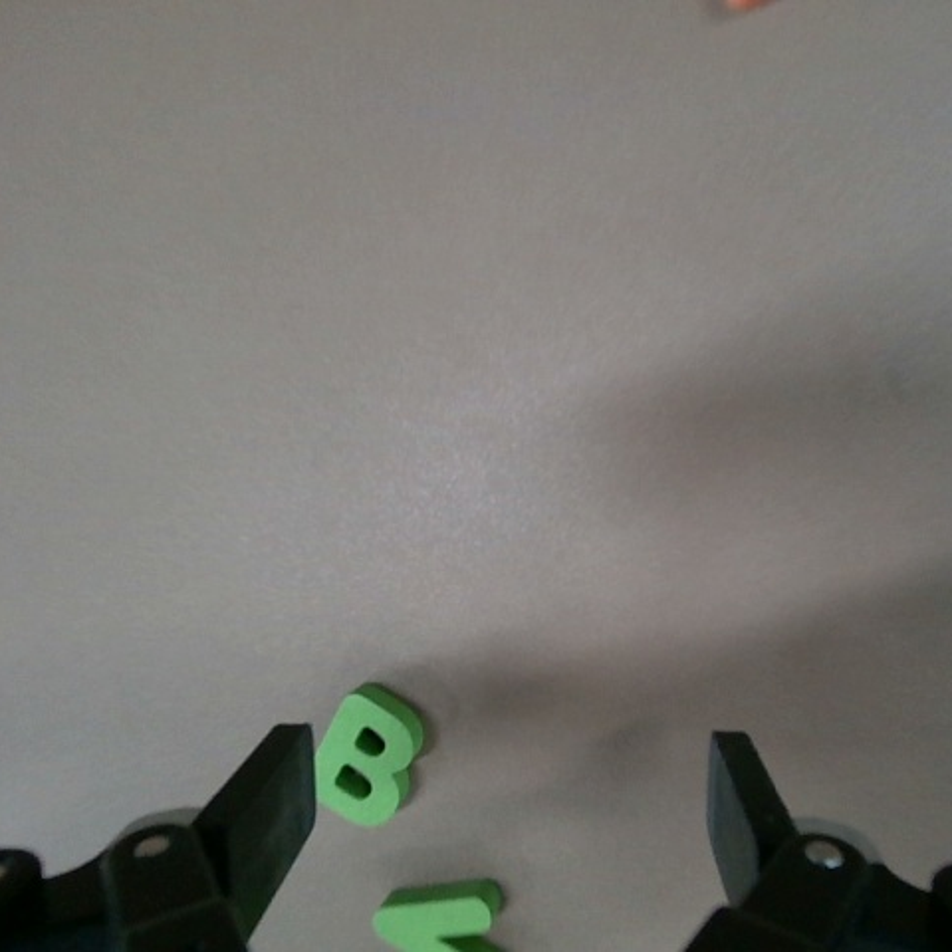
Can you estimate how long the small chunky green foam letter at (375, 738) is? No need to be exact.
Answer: 3 centimetres
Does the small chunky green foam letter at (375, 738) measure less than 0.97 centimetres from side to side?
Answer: no
